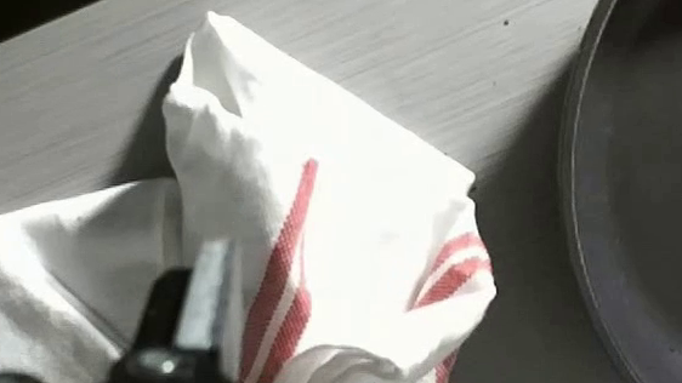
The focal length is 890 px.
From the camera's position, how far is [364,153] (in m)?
0.39

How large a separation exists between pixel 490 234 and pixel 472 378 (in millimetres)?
70

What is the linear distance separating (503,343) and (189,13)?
21.5cm

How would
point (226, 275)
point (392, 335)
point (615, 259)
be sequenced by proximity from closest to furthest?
1. point (226, 275)
2. point (392, 335)
3. point (615, 259)

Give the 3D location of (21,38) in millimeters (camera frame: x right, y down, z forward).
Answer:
(-149, -72, 409)

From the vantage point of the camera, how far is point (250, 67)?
390mm

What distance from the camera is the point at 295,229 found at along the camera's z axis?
0.35 metres

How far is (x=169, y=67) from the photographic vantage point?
1.358ft

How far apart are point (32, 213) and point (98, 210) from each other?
3.2 centimetres

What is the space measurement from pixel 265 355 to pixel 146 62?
0.15 metres

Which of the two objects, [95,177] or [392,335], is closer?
[392,335]

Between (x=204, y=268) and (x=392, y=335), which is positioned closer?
(x=204, y=268)

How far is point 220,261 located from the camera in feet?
0.49

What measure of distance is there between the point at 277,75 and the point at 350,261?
89 mm

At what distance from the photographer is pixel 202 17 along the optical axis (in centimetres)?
41.5

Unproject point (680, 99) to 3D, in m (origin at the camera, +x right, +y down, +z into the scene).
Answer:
(0.156, -0.043, 0.417)

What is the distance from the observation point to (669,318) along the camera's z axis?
1.400ft

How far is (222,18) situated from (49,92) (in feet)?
0.29

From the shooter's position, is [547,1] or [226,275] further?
[547,1]

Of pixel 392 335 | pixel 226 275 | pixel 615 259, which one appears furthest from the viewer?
pixel 615 259

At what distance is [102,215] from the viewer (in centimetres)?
39.9

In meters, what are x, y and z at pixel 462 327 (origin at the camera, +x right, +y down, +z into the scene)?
(0.047, 0.053, 0.350)

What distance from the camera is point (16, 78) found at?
40.9 centimetres
